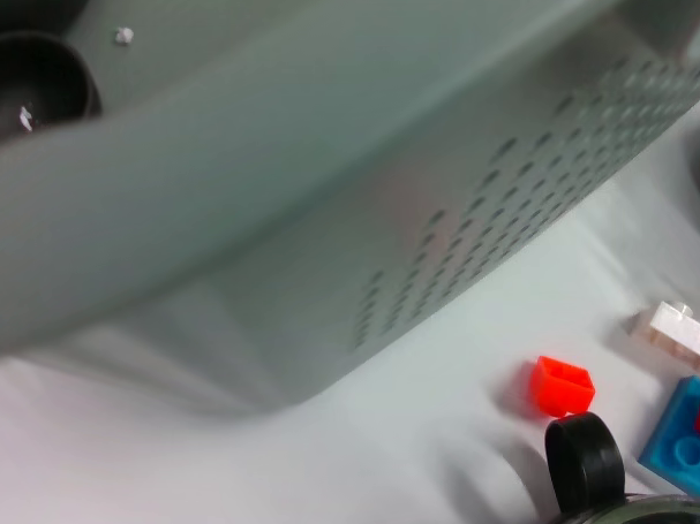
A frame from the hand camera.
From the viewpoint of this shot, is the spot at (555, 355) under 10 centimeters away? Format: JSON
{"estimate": false}
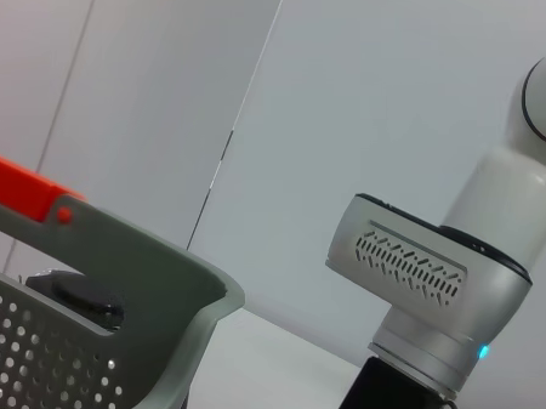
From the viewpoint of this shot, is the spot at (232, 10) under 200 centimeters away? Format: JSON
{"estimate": true}
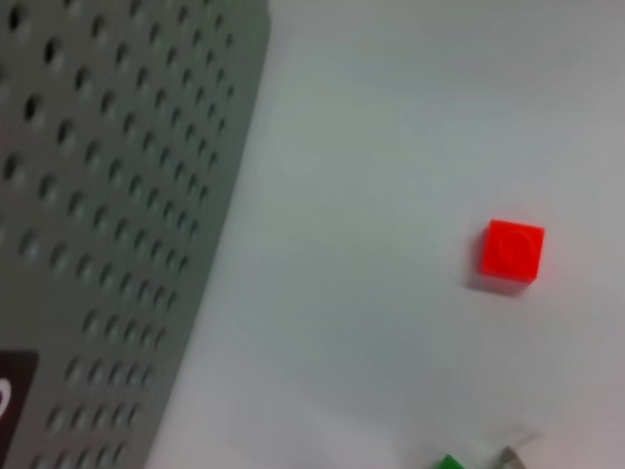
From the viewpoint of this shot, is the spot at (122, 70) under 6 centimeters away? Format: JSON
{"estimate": false}
